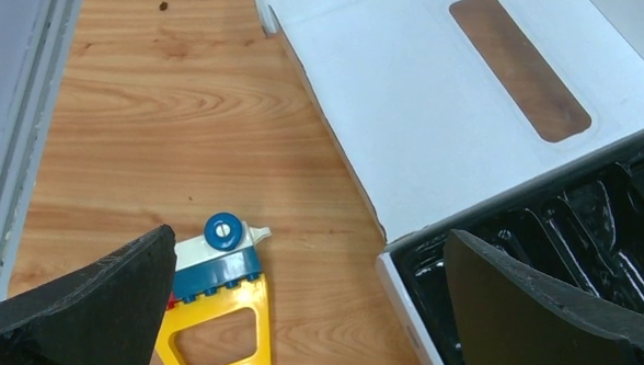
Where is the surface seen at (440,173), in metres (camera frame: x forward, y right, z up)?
(0.345, 0.086, 0.006)

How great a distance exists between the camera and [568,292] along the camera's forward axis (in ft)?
0.315

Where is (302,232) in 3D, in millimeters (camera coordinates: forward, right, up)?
(392, -16, -42)

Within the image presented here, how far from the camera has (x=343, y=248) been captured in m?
0.387

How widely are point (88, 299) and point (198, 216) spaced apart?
1.034 feet

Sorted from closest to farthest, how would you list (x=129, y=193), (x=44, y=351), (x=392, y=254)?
(x=44, y=351) → (x=392, y=254) → (x=129, y=193)

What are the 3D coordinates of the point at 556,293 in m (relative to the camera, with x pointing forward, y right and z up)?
(0.095, 0.047, -0.022)

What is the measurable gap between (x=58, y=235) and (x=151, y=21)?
0.225 metres

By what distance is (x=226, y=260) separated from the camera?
1.103ft

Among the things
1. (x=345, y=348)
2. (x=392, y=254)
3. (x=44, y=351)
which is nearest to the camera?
(x=44, y=351)

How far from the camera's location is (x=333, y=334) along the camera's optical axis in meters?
0.363

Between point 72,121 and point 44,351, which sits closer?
point 44,351

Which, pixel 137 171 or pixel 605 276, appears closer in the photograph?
pixel 605 276

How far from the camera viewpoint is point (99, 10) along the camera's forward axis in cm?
47.5

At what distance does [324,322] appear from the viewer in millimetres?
366

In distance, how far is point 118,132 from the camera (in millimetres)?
427

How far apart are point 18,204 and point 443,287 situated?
375 millimetres

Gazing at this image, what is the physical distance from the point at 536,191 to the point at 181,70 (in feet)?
1.076

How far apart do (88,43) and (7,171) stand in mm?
150

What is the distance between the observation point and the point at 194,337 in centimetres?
36.3

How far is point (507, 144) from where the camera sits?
1.158ft

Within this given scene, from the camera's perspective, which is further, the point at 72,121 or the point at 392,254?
the point at 72,121

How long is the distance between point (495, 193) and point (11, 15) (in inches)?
19.97
